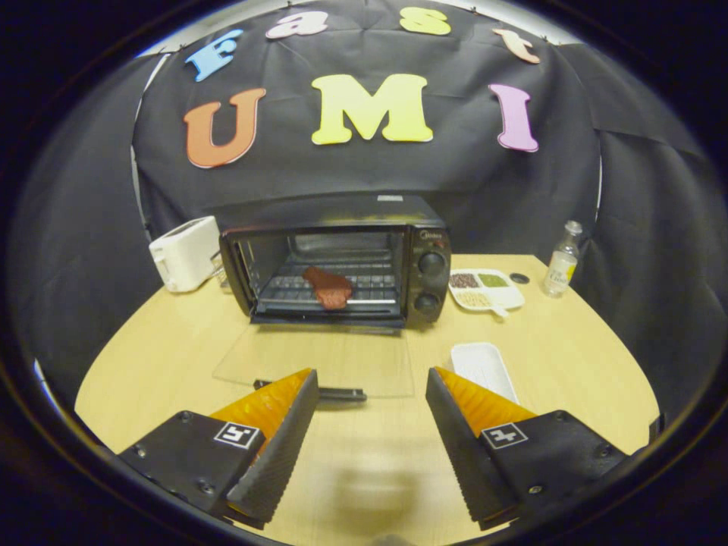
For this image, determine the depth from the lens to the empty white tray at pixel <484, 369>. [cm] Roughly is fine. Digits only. 27
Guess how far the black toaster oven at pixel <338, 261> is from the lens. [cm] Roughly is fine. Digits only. 55
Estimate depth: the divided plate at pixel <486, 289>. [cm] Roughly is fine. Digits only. 47
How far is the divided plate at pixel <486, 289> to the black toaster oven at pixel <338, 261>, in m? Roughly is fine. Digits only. 0.33
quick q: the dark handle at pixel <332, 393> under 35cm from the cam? yes
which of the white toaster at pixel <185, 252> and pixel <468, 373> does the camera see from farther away white toaster at pixel <185, 252>
